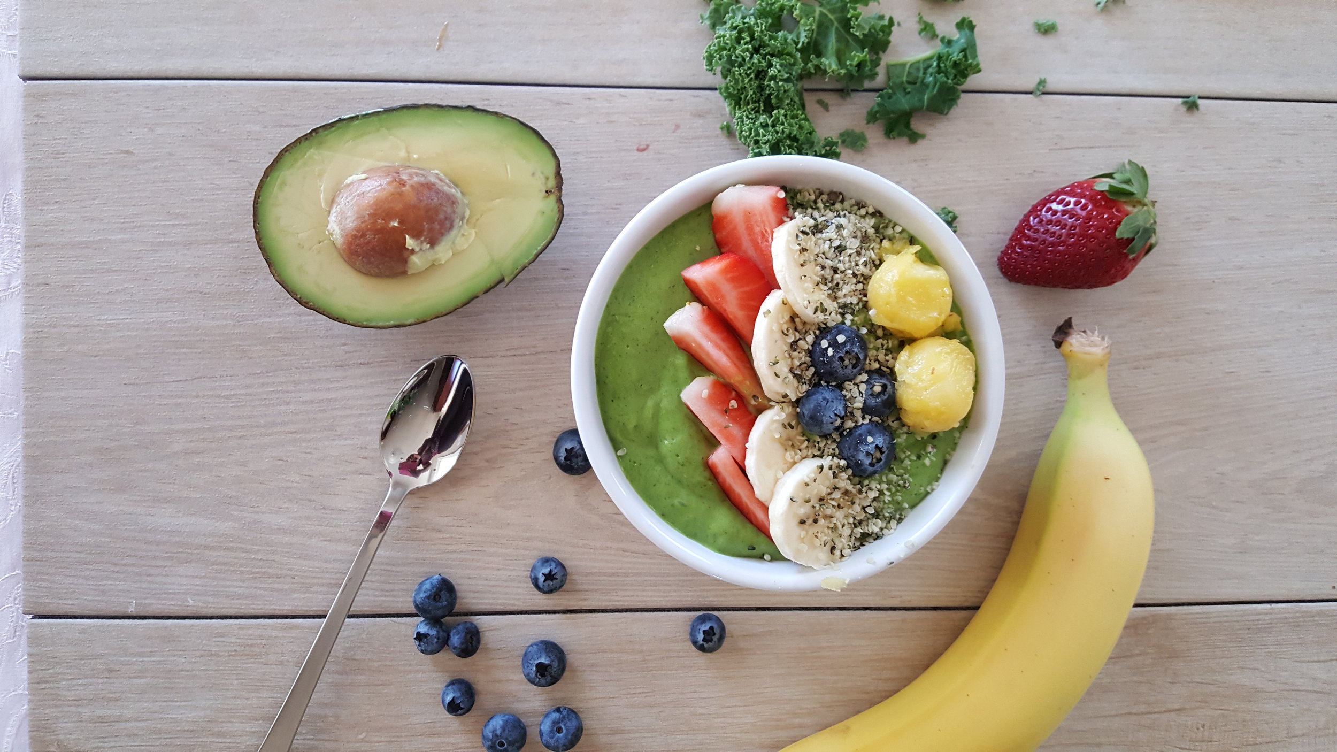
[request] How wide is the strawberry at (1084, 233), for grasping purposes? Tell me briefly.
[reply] It's about 3.8 cm across.
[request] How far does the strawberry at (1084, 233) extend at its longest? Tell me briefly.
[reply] I make the strawberry at (1084, 233) about 5.8 cm.
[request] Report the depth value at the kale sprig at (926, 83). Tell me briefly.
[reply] Around 34.1 cm.
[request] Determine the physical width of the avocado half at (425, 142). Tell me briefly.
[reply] About 7.0 cm, judging by the image.
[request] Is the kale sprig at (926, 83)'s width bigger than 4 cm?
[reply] no
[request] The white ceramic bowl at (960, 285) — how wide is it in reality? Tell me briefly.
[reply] That'd be about 14.1 cm.
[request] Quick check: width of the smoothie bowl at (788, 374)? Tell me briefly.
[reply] Approximately 14.1 cm.
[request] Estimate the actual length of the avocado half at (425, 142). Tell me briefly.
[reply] Probably 10.1 cm.
